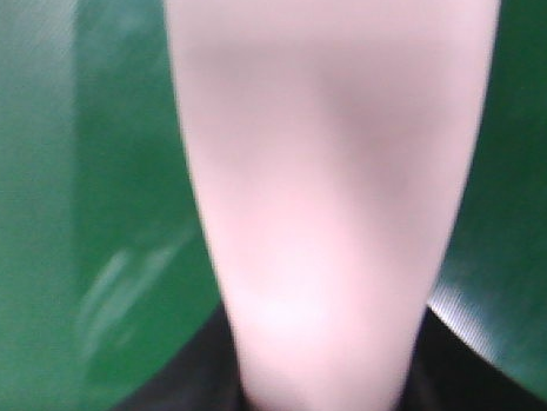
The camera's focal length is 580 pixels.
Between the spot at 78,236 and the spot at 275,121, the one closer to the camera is the spot at 275,121.
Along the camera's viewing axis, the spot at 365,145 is 7.3 cm out.
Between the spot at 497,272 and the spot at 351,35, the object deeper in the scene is the spot at 497,272.
